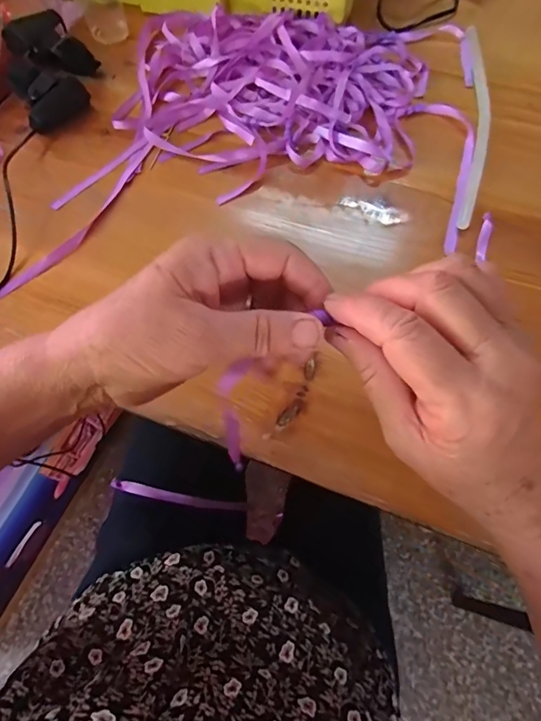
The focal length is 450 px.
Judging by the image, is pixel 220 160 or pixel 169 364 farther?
pixel 220 160

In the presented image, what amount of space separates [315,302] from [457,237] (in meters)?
0.272

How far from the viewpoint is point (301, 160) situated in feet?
1.555

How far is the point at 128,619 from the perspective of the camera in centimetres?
33.2

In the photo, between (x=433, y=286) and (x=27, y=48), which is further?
(x=27, y=48)

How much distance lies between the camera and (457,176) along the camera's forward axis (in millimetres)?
454

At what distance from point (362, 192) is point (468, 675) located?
0.982 meters

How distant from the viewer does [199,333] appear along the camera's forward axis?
192 millimetres

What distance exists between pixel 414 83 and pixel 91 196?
37.8 cm

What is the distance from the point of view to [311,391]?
372 mm

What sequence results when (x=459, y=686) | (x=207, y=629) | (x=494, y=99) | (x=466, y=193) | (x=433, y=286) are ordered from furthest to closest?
(x=459, y=686)
(x=494, y=99)
(x=466, y=193)
(x=207, y=629)
(x=433, y=286)

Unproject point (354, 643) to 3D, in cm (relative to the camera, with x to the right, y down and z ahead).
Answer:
(7.9, 26.6, 42.4)

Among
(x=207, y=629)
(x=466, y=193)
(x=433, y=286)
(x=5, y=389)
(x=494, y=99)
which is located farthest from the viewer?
(x=494, y=99)

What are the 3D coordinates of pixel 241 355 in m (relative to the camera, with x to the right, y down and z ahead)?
(-0.013, -0.002, 0.204)

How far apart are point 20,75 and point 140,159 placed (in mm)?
222

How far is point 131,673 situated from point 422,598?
2.888 feet

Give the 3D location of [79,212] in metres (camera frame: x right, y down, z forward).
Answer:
(-0.196, -0.153, 0.465)

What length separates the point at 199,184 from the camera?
0.471m

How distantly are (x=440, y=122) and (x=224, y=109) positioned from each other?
236mm

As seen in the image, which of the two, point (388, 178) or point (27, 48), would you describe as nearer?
point (388, 178)

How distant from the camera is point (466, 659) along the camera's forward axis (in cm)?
93.2

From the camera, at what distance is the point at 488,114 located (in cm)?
48.3

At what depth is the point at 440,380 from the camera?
6.70 inches
